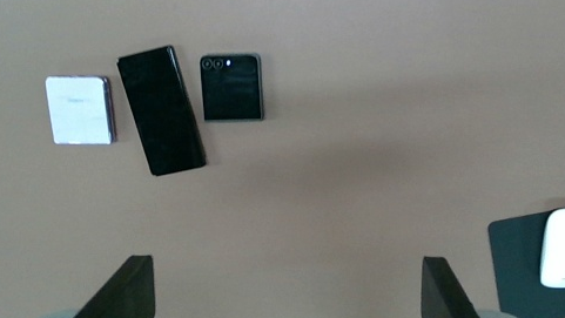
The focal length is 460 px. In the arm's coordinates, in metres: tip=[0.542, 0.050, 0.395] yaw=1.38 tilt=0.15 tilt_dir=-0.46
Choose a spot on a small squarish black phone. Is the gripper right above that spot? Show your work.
Small squarish black phone: pixel (231, 75)
Where the gripper would land: (321, 71)
Gap right in the image ≈ -0.108 m
Gap up in the image ≈ -0.003 m
Image right, in the arm's axes = (cos(yaw), sin(yaw)) = (cos(1.38), sin(1.38)) = (0.190, 0.982)
Image up, in the arm's axes = (-sin(yaw), cos(yaw)) = (-0.982, 0.190)
Move = gap right · image right + gap up · image up = -0.108 · (0.190, 0.982) + (-0.003) · (-0.982, 0.190) = (-0.018, -0.107) m
New position = tip + move = (0.542, 0.050) + (-0.018, -0.107) = (0.524, -0.057) m
Distance to move = √((-0.018)² + (-0.107)²) = 0.109 m
Lined up (within 0.02 m)? 0.109 ≥ 0.02, so no
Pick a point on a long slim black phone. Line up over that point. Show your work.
Long slim black phone: pixel (150, 73)
Where the gripper would land: (321, 71)
Gap right in the image ≈ -0.206 m
Gap up in the image ≈ 0.003 m
Image right, in the arm's axes = (cos(yaw), sin(yaw)) = (cos(1.38), sin(1.38)) = (0.190, 0.982)
Image up, in the arm's axes = (-sin(yaw), cos(yaw)) = (-0.982, 0.190)
Move = gap right · image right + gap up · image up = -0.206 · (0.190, 0.982) + 0.003 · (-0.982, 0.190) = (-0.042, -0.202) m
New position = tip + move = (0.542, 0.050) + (-0.042, -0.202) = (0.500, -0.152) m
Distance to move = √((-0.042)² + (-0.202)²) = 0.206 m
Lined up before the move (within 0.02 m)? 0.206 ≥ 0.02, so no
